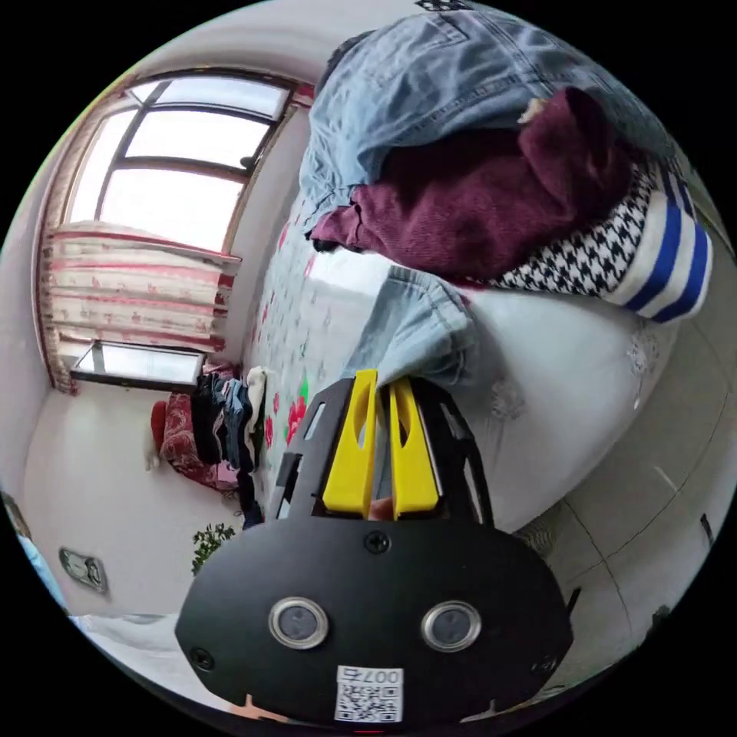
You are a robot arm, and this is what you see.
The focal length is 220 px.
> Estimate the camera's range to the spot at pixel (236, 262).
Options: 85.7 cm | 148.7 cm
148.7 cm
> What distance separates the spot at pixel (333, 341) from the camera?
Options: 67.2 cm | 45.2 cm | 100.0 cm
45.2 cm
> distance camera the spot at pixel (224, 214)
Options: 129.9 cm | 72.9 cm
129.9 cm
> Not the pixel distance, the real one: how far is the spot at pixel (272, 389) from the spot at pixel (256, 349)?
Options: 24.8 cm | 69.9 cm | 41.7 cm
69.9 cm
